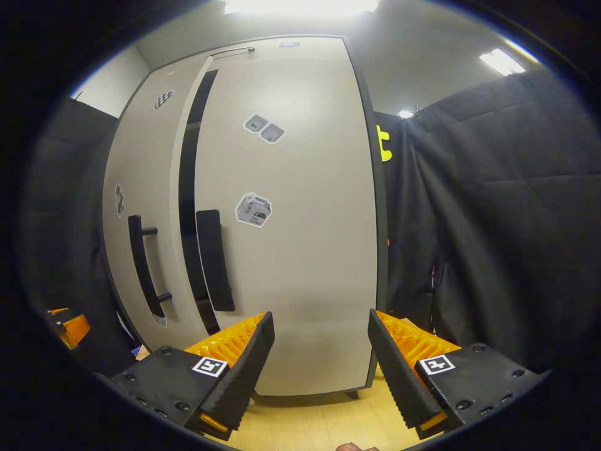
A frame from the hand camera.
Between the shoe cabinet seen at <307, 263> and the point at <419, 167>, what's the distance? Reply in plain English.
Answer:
Straight line: 1164 millimeters.
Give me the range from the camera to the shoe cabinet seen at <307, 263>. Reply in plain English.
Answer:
257 millimeters, roughly.
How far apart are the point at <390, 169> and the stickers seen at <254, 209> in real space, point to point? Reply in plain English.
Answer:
roughly 1091 millimeters
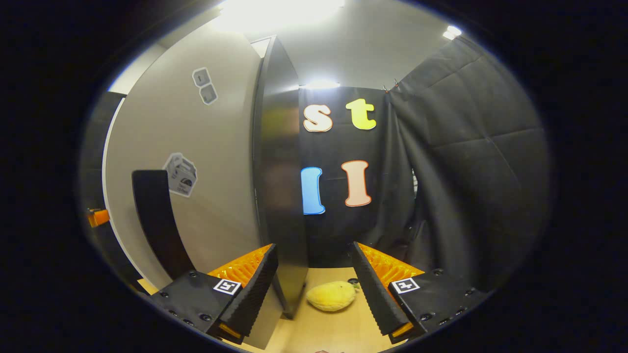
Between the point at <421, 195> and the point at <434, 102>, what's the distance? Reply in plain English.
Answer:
Straight line: 598 millimeters.
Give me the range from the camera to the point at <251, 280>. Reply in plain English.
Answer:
76 millimeters, roughly.
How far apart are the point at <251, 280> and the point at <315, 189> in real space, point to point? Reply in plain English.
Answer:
roughly 840 millimeters
